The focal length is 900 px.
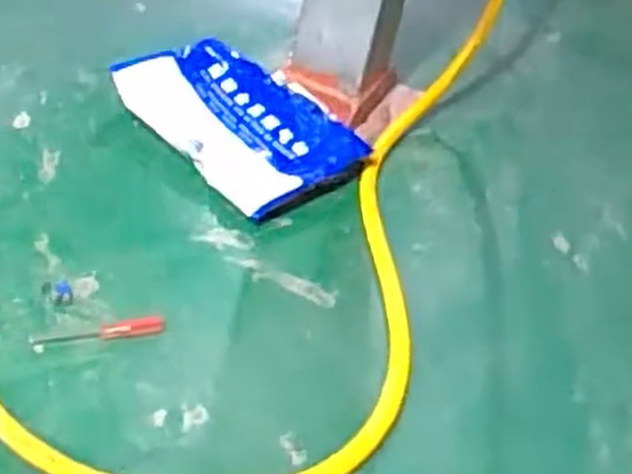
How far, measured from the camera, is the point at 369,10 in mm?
1096

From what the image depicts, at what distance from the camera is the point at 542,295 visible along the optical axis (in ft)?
3.286

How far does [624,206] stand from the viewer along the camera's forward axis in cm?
114.2

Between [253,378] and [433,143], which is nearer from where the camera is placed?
[253,378]

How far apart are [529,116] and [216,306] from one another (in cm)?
60.3

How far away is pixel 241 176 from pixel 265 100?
0.136 meters

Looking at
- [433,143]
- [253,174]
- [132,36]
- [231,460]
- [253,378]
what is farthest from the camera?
[132,36]

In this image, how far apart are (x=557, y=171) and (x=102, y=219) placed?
0.590 m

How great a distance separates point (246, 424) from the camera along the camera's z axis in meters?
0.778

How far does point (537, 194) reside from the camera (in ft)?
3.746

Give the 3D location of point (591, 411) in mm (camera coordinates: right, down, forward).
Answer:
(249, 159, 878)

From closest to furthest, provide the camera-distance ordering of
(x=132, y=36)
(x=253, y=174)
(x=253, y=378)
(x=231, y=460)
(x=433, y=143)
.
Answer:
(x=231, y=460), (x=253, y=378), (x=253, y=174), (x=433, y=143), (x=132, y=36)

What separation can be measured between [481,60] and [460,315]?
550mm

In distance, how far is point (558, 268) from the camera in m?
1.041

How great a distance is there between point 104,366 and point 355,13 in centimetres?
54.9

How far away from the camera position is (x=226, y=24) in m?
1.373

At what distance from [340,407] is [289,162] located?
1.087 feet

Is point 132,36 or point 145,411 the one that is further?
point 132,36

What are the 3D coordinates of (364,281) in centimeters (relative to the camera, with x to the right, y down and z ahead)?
(4.9, 4.5, 95.6)

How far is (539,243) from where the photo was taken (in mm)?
1066

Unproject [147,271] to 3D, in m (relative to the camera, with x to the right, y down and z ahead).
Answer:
(-0.169, 0.035, 0.894)

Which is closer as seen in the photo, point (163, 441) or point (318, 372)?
point (163, 441)

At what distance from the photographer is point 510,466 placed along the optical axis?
0.803 meters
